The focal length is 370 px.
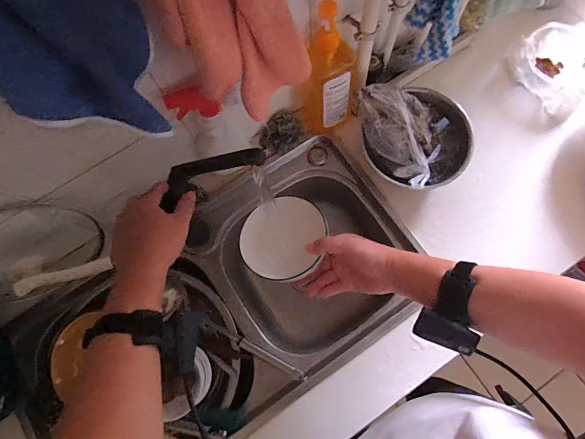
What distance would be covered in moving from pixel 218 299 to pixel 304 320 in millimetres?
206

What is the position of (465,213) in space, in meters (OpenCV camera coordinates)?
(0.344, -0.012, 0.713)

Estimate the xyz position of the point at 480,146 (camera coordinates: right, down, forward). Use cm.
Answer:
(37.6, -14.6, 71.6)

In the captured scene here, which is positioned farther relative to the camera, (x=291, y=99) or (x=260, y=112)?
(x=291, y=99)

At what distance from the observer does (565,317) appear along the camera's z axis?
0.35 meters

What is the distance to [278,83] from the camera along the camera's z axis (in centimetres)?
52.0

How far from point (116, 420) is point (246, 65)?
1.300ft

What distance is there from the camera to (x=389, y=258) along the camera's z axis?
1.539 feet

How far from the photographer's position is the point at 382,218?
2.328 feet

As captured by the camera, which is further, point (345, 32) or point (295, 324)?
point (295, 324)

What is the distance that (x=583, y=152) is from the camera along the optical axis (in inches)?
26.26

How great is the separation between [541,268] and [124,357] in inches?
28.67

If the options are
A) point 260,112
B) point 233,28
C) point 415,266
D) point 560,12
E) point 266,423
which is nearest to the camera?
point 233,28

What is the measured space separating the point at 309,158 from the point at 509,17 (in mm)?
650

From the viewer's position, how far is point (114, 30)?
1.129ft

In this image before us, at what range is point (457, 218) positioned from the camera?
2.327 ft

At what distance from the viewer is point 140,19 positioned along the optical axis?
37.1 centimetres

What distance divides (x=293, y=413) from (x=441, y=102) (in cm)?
61.6

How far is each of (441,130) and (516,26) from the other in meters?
0.47

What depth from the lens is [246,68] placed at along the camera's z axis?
0.46 meters

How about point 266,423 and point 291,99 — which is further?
point 291,99

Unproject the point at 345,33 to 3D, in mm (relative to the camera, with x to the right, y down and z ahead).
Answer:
(92, -320, 628)

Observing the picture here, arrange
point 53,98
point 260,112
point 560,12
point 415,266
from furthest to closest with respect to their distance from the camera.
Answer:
point 560,12, point 260,112, point 415,266, point 53,98
